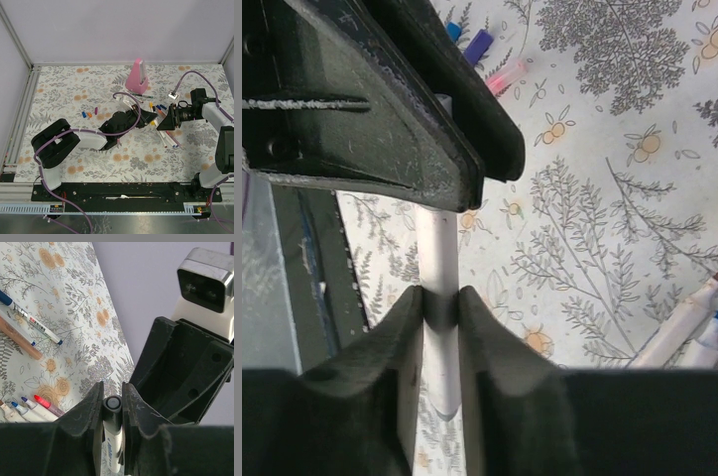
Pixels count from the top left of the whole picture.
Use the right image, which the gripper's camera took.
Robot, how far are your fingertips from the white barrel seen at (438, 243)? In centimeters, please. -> Close to 2.4 cm.
